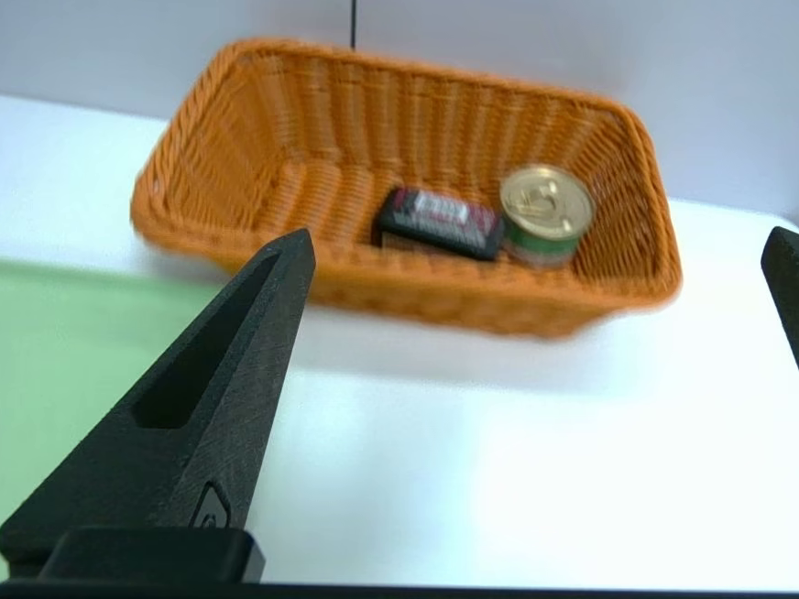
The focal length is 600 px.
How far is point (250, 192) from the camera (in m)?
0.40
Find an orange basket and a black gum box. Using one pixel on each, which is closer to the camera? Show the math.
Orange basket: at (315, 125), depth ~ 43.5 cm
Black gum box: at (425, 222), depth ~ 36.4 cm
Comparison: 36.4 < 43.5
Closer to the camera: black gum box
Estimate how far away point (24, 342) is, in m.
0.32
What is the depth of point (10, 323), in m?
0.33
